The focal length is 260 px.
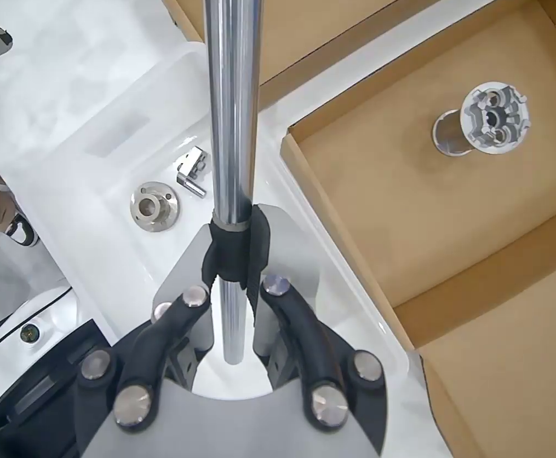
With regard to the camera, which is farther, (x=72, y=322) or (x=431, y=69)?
(x=72, y=322)

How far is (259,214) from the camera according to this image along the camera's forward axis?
110 mm

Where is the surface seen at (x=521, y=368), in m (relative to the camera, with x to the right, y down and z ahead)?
(0.216, 0.124, 0.253)

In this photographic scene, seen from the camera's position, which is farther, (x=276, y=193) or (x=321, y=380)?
(x=276, y=193)

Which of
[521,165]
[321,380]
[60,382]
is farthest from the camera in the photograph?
[60,382]

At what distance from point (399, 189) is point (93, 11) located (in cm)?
39.7

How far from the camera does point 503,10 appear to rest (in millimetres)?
243

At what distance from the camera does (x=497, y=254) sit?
298mm

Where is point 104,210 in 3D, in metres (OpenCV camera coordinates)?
(-0.203, -0.020, 0.285)

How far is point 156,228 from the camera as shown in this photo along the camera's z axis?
11.34 inches

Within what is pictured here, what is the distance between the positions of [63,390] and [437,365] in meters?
0.731

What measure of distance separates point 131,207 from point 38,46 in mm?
229

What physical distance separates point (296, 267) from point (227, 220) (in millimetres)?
36

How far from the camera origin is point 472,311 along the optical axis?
25.8 centimetres

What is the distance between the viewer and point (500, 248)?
0.299 metres

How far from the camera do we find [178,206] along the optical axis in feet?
0.929

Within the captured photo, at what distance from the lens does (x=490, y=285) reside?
0.270m

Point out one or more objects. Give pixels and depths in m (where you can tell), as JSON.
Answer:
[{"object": "long shiny steel rod", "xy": [230, 62], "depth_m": 0.073}, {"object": "clear plastic bin", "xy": [120, 105]}, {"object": "metal flange", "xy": [153, 206], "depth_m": 0.281}, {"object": "ribbed cylindrical hub", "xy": [484, 126], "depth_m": 0.221}]
